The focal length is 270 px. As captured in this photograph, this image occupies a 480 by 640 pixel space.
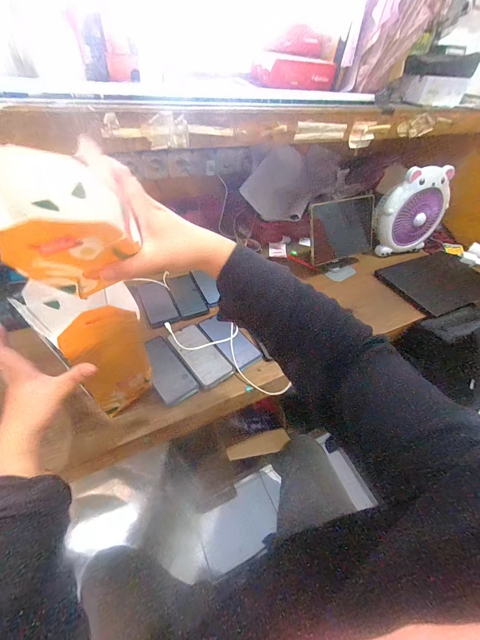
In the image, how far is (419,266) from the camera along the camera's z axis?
0.788 m

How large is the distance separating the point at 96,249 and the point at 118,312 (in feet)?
0.429

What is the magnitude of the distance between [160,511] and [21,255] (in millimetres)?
815

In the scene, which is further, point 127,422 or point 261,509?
point 261,509

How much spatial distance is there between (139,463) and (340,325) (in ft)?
2.354

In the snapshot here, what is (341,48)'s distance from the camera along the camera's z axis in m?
0.660

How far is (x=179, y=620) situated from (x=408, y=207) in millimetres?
1241

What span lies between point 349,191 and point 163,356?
74.0 cm

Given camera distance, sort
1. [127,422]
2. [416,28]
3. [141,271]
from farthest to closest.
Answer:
[416,28]
[127,422]
[141,271]

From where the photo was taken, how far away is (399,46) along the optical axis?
0.610m

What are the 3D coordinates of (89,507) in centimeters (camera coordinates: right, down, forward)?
(-39.5, 49.3, 70.7)

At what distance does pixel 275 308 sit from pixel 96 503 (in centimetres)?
72.5

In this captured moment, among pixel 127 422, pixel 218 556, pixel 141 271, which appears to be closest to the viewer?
pixel 141 271

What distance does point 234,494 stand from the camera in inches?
40.55

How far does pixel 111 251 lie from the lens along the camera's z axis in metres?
0.248

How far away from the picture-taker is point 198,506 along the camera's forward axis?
0.968 metres

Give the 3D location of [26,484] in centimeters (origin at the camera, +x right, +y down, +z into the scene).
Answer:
(-22.2, 17.2, 28.2)

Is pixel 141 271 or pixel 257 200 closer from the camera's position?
pixel 141 271

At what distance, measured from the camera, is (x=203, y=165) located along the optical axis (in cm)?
83.5

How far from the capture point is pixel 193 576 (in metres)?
0.850

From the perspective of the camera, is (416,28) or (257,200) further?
(257,200)

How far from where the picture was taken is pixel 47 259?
228mm

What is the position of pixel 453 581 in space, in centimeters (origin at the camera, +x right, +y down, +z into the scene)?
(25.3, 31.0, 32.0)
